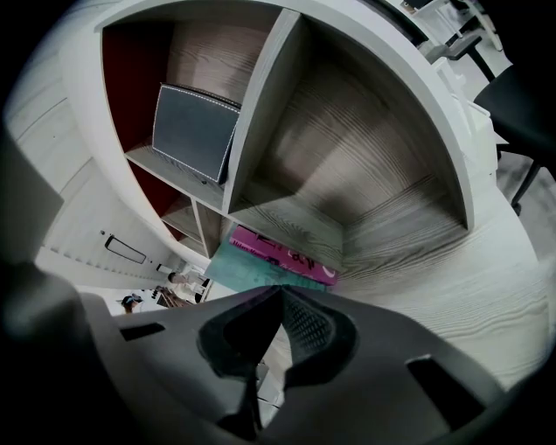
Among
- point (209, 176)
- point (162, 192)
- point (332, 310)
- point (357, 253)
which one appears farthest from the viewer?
point (162, 192)

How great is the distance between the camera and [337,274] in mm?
260

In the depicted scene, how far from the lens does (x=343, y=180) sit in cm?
22.9

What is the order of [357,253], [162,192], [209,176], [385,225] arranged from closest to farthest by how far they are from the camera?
1. [209,176]
2. [385,225]
3. [357,253]
4. [162,192]

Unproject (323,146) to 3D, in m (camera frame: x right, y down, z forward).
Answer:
(0.075, -0.125, 0.193)

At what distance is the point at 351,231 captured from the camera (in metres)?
0.288

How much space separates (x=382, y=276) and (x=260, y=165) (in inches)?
11.79

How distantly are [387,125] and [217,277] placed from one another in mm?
364

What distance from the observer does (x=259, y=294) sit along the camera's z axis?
9.2 cm

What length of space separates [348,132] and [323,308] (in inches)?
8.79

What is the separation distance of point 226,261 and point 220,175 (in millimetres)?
155

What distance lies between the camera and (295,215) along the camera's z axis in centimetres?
26.8

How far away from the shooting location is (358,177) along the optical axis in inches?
8.33

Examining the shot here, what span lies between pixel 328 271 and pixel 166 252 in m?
4.291

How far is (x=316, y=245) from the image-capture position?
25.8 centimetres

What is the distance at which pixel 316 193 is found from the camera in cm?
27.5

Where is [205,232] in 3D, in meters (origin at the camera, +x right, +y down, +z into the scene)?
(-0.215, 0.031, 0.363)

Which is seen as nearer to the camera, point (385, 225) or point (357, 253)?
point (385, 225)

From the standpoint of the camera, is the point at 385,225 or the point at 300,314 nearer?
the point at 300,314

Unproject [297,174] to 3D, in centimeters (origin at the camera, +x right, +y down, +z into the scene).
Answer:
(3.9, -9.5, 25.2)

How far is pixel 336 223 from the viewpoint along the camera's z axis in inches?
12.31

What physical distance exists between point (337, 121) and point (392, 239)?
0.210 meters

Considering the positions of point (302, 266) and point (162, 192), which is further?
point (162, 192)
